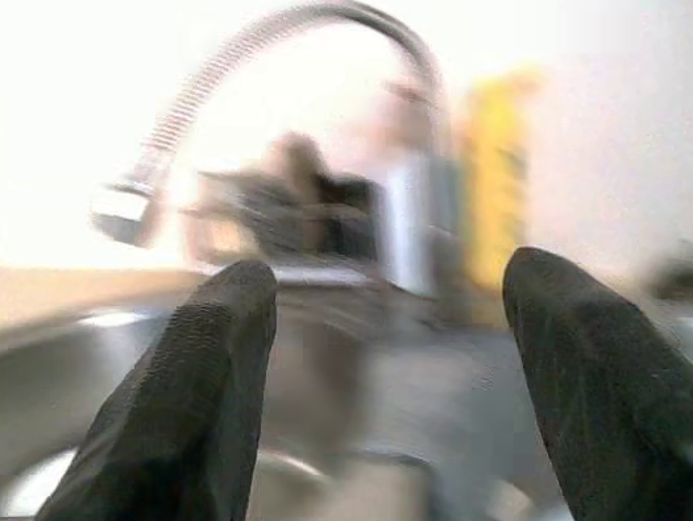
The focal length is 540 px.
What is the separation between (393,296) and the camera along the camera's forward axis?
500mm

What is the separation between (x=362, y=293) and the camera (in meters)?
0.514

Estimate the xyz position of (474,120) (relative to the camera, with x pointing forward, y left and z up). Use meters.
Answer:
(0.463, -0.113, 0.123)

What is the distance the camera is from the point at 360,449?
0.282 meters

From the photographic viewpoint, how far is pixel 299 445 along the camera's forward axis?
49.5 cm

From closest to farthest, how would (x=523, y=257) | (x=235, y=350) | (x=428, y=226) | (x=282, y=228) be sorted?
(x=235, y=350) → (x=523, y=257) → (x=428, y=226) → (x=282, y=228)

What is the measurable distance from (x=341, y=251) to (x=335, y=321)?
82 millimetres

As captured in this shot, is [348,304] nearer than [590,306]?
No

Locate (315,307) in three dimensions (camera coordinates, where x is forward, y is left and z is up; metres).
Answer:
(0.497, 0.029, -0.044)

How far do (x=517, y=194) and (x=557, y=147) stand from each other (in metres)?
0.055

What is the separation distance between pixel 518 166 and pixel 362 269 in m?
0.174

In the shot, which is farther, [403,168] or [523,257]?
[403,168]

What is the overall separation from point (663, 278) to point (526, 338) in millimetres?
434

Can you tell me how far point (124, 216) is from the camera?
0.358 m

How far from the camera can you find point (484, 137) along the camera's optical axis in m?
0.462

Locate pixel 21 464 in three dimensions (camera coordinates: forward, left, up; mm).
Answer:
(493, 298, -187)

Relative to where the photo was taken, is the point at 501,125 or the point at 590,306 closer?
the point at 590,306

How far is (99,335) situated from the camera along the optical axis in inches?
21.01

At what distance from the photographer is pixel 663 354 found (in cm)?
6.4

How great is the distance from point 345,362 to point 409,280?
0.106m

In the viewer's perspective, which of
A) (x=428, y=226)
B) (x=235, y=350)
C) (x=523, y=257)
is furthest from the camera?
(x=428, y=226)

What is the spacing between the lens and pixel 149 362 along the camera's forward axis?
0.066m

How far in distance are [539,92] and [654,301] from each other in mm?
203
